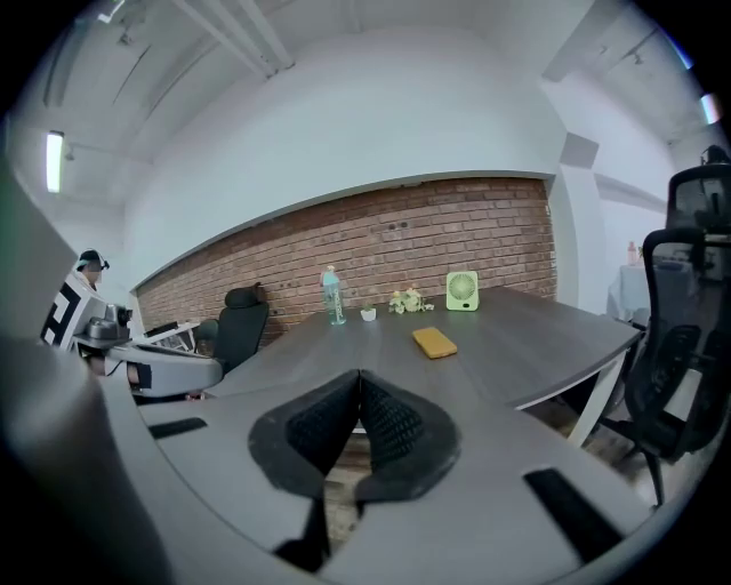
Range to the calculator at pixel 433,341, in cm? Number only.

44.8

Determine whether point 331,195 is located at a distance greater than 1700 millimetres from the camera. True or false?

false

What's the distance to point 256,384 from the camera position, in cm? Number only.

37.7

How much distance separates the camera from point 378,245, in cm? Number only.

100.3

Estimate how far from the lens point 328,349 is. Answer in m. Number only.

0.549

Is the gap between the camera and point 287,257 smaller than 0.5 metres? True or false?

false

